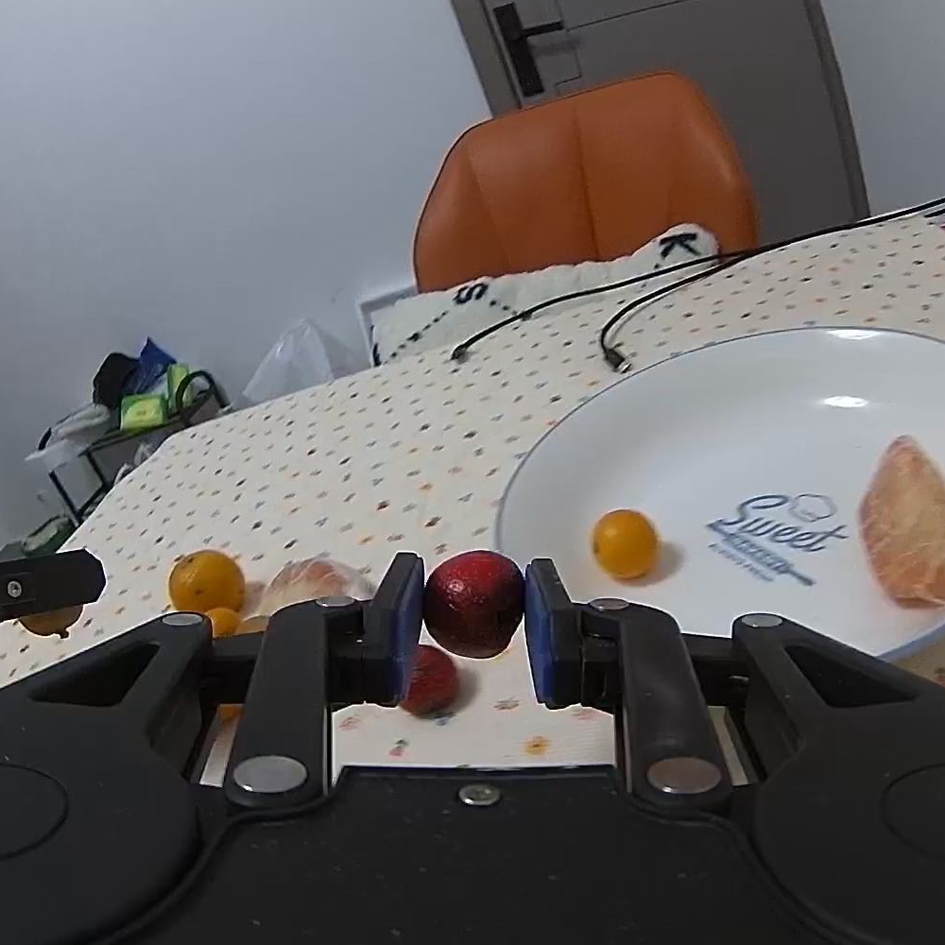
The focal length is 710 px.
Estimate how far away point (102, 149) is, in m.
1.73
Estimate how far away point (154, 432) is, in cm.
186.5
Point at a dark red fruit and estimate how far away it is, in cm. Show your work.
Pixel: (471, 604)
Edges: (473, 551), (473, 657)
Span in the image = 657 - 551 = 106 px
Physical span ≈ 2.0 cm
Depth = focal length · physical span / span in the image = 710 · 2.0 / 106 = 13.4 cm
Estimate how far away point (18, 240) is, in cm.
185.6
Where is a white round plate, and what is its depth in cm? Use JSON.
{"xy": [776, 429], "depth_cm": 29.5}
